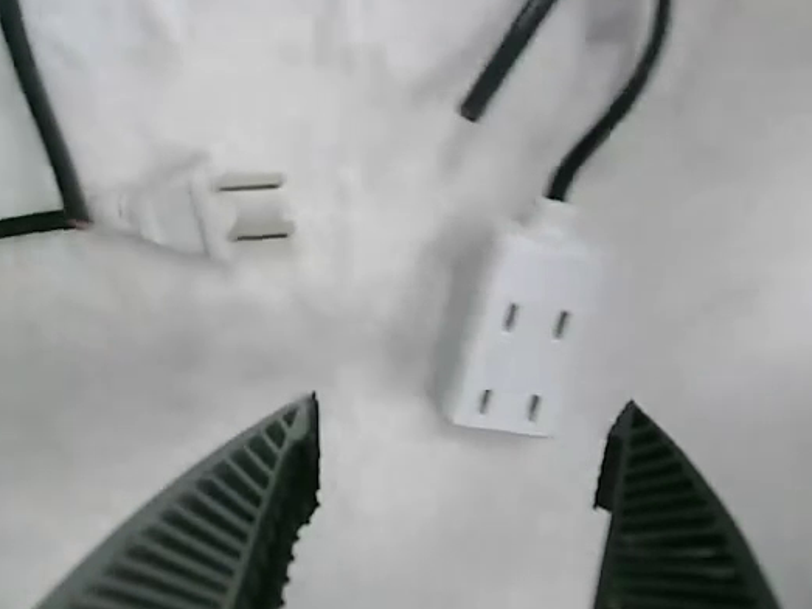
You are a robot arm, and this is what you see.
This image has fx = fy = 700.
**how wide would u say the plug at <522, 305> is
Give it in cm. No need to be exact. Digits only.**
3

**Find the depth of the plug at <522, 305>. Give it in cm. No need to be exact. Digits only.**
17

